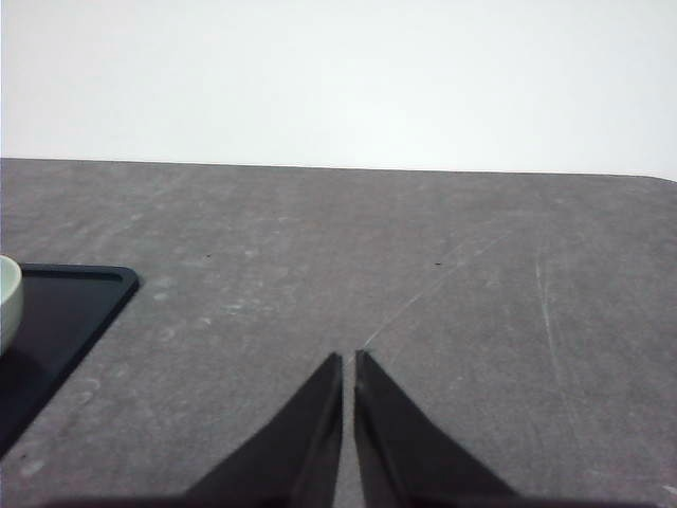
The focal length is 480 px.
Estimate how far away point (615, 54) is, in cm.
63.5
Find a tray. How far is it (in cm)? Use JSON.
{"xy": [71, 302], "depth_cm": 39.1}
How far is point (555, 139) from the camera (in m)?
0.691
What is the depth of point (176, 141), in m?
0.718
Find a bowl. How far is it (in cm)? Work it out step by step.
Position in the image: (11, 272)
Opposite edges: (11, 259), (11, 342)
Size in pixels = 342 - 259 = 83 px
Actual size: about 5.8 cm
Depth = focal length * actual size / size in pixels = 480 * 5.8 / 83 = 33.5 cm
